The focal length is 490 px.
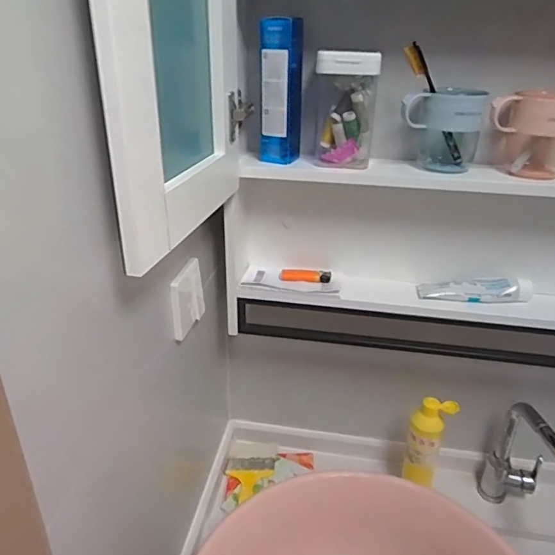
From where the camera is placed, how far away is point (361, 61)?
0.604 m

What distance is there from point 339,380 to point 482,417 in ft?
0.879

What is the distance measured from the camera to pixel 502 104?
0.620 meters

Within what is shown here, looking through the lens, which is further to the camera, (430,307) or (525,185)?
(430,307)

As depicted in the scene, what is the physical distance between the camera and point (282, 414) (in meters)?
0.997

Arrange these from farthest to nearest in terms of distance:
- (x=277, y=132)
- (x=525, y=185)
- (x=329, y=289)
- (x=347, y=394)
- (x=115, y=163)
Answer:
(x=347, y=394)
(x=329, y=289)
(x=277, y=132)
(x=525, y=185)
(x=115, y=163)

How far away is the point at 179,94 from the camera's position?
1.956 ft

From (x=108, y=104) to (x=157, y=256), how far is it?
142 millimetres

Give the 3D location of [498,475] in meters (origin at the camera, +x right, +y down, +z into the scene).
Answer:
(0.400, 0.359, 0.886)

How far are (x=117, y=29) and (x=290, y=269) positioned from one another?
1.593 feet

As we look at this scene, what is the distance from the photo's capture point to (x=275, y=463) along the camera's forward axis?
947 millimetres

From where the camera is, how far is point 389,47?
30.13 inches

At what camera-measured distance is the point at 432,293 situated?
2.449 feet

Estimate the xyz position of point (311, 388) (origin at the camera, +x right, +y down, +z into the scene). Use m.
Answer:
(0.067, 0.222, 0.976)

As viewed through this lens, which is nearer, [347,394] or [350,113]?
[350,113]

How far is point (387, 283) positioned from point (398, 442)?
34.8 centimetres

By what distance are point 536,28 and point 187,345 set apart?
697 millimetres

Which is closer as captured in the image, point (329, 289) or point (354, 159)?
point (354, 159)

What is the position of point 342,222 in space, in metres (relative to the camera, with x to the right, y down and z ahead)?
(0.106, -0.091, 0.799)

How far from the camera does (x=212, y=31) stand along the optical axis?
557 mm

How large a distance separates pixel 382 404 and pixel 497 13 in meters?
0.672

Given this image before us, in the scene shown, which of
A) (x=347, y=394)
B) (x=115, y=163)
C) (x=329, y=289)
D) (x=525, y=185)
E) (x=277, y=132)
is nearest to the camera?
(x=115, y=163)

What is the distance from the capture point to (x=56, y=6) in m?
0.353
